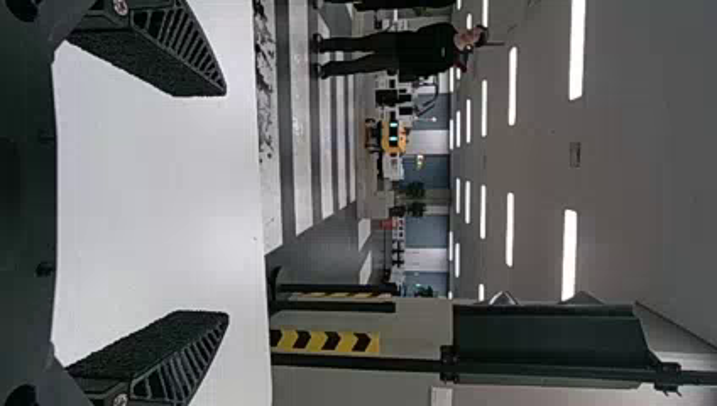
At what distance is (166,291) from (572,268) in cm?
424.9

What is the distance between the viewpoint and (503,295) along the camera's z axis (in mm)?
1753

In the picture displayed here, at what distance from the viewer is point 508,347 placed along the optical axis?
4.732ft

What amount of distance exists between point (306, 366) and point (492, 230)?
6.84 metres

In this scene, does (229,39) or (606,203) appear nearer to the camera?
(229,39)

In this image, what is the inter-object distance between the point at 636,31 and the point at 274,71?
9.003ft

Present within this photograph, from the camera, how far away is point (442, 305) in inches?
109.47

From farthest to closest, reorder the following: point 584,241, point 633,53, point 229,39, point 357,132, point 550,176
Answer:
point 357,132 → point 550,176 → point 584,241 → point 633,53 → point 229,39

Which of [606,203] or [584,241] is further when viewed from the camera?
[584,241]

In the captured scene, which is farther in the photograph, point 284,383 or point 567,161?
point 567,161

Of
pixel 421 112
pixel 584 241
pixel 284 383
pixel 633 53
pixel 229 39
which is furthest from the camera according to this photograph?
pixel 421 112

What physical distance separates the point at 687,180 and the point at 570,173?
1.67 m

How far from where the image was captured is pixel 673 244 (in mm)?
2377

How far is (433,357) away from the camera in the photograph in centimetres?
218.7

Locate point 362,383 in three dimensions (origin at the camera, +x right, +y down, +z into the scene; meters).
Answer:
(-0.010, 1.127, 2.266)

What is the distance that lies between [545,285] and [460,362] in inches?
148.35

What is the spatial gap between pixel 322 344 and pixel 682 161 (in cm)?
254.6

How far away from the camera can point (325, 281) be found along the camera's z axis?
4.23 meters

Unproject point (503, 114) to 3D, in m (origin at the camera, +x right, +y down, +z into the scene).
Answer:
(2.585, -1.627, 6.823)

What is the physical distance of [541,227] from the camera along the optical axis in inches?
187.26

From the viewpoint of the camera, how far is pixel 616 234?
3036 mm

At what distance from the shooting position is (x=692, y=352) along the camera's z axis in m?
2.00

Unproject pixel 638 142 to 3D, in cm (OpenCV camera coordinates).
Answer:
(206.9, -44.2, 274.8)
